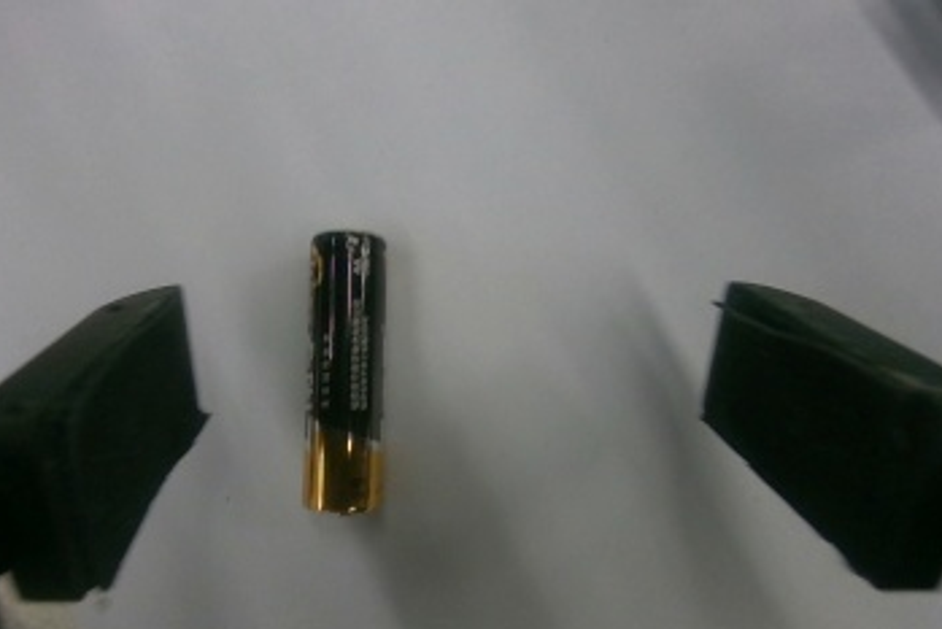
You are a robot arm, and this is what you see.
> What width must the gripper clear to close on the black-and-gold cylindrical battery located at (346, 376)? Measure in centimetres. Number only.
1.2
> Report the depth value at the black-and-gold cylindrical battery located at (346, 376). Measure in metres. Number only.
0.103
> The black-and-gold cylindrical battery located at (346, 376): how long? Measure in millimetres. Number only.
50
